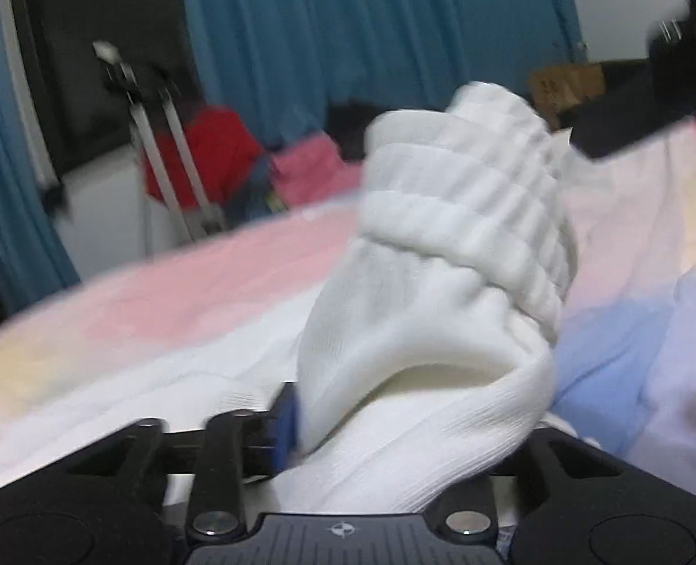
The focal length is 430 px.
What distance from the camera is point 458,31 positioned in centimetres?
136.8

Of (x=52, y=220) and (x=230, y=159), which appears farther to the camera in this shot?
(x=52, y=220)

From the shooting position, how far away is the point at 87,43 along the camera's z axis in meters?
1.37

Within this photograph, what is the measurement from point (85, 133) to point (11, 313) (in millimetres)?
871

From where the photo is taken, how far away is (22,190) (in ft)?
4.58

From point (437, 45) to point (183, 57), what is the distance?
0.98 m

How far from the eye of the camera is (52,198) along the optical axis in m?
1.51

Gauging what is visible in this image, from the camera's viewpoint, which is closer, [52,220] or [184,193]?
[184,193]

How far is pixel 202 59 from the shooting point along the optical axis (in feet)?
4.30

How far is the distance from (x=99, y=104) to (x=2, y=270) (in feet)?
2.73

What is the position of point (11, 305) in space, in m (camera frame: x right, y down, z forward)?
(-1.497, 0.089, 1.492)

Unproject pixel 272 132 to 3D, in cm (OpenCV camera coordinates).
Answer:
(-26.5, -53.6, 145.1)

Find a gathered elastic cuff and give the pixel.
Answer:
[443,260]

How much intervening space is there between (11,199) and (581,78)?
225.8 cm

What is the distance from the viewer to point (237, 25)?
1293 millimetres

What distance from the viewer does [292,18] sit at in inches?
51.53

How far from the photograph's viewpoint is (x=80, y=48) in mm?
1371
